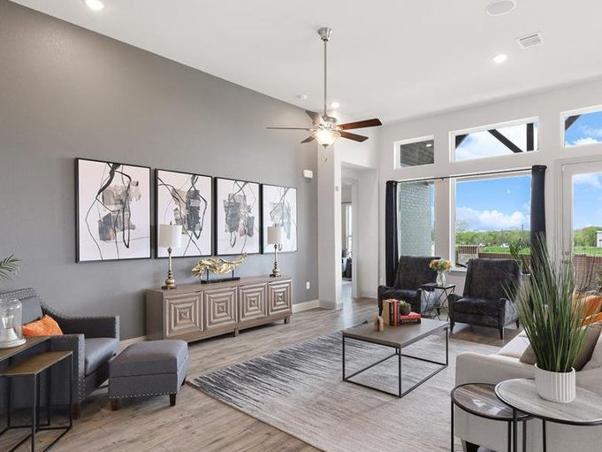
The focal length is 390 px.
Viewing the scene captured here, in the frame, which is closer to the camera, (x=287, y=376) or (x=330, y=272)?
(x=287, y=376)

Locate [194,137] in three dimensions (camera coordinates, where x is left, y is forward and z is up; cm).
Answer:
(136, 512, 114)

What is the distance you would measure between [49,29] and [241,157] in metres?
2.51

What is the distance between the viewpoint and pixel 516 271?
16.7 feet

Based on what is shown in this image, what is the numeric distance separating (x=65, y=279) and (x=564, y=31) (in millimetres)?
5702

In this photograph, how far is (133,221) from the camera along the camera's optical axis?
4.49 m

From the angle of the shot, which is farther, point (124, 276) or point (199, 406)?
point (124, 276)

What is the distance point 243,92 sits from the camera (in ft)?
18.7

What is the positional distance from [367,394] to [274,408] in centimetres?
76

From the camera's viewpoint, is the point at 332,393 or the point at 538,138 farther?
the point at 538,138

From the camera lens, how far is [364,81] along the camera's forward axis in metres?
5.40

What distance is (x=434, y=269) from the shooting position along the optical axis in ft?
19.0

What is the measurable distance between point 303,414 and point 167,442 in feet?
3.06

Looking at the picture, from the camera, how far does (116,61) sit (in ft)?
14.6

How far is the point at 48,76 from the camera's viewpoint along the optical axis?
3.95 metres

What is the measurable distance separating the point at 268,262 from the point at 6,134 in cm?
346

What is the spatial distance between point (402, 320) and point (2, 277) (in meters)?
3.68

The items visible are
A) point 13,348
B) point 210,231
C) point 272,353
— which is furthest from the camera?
point 210,231

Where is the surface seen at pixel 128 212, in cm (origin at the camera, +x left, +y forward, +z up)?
(192, 444, 15)

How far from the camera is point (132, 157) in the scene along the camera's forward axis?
453 cm

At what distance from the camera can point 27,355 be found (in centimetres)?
279

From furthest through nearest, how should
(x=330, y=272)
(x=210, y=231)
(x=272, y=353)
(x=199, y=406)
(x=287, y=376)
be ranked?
(x=330, y=272)
(x=210, y=231)
(x=272, y=353)
(x=287, y=376)
(x=199, y=406)

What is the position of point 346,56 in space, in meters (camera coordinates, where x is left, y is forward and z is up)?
(-0.55, 4.62, 2.02)
